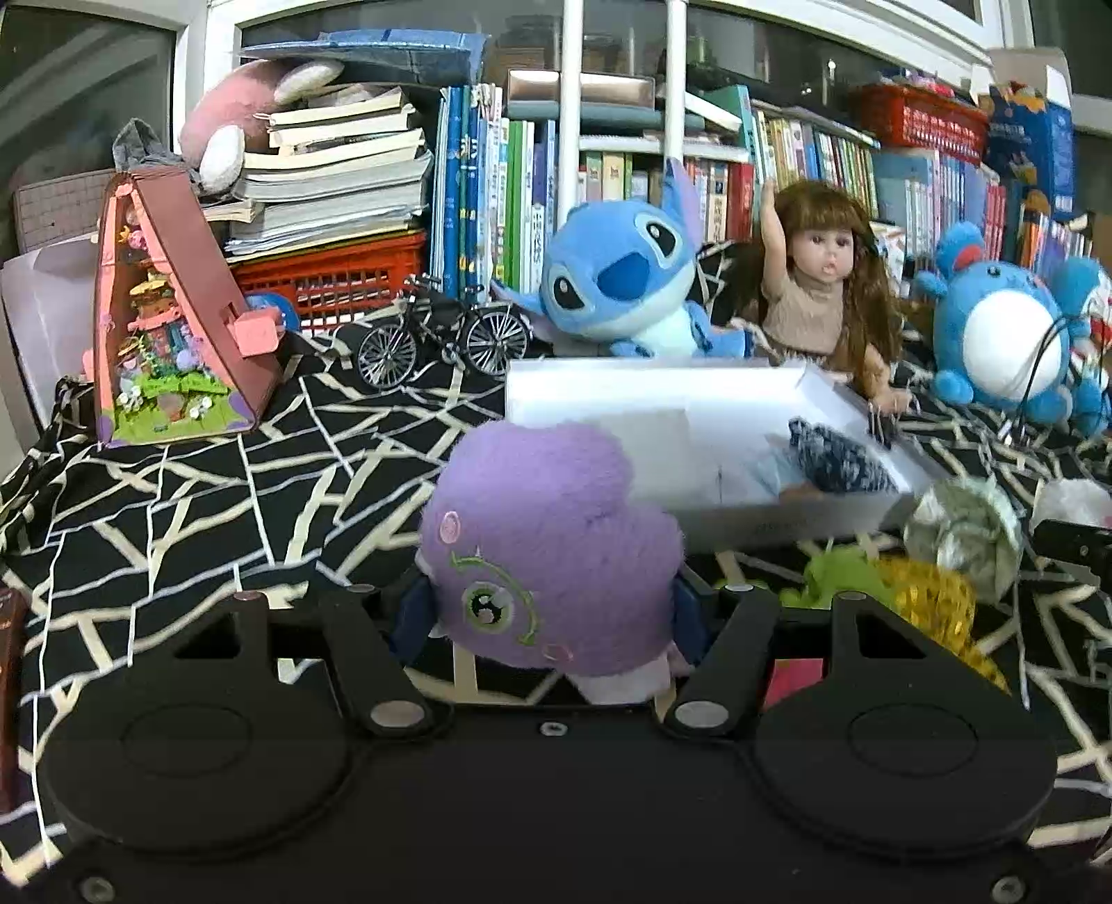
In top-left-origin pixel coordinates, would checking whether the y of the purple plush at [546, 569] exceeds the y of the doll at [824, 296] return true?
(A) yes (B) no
(A) yes
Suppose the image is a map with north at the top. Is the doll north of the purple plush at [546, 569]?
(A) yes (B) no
(A) yes
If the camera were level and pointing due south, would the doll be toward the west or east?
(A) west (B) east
(A) west
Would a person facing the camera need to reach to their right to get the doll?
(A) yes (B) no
(B) no
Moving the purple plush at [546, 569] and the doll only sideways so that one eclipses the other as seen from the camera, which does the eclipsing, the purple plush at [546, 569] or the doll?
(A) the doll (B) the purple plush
(B) the purple plush
